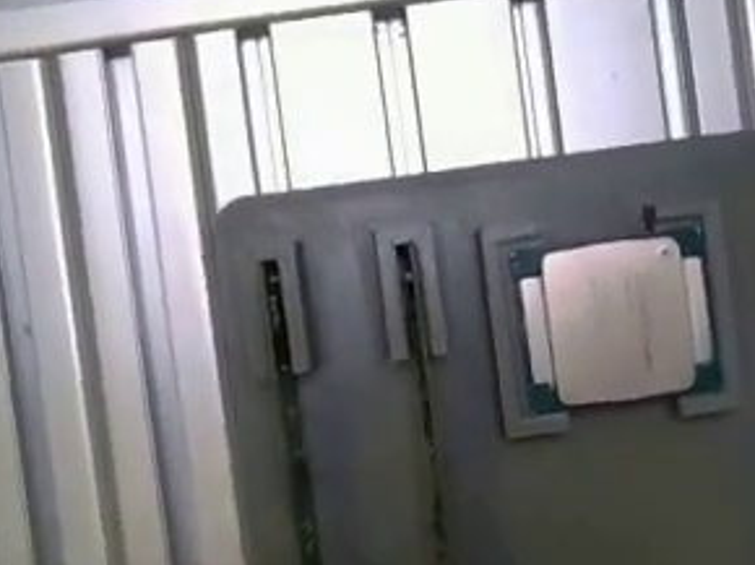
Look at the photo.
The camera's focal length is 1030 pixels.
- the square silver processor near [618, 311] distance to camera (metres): 0.274
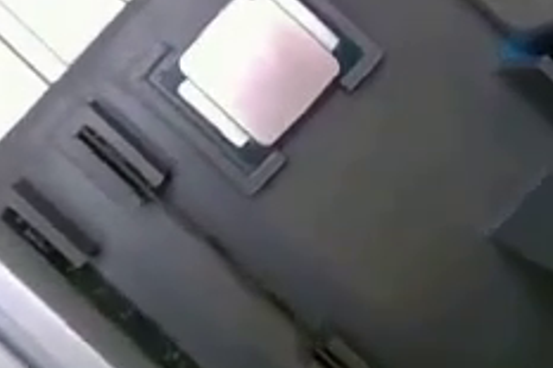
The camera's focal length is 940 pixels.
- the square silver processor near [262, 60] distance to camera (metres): 0.305
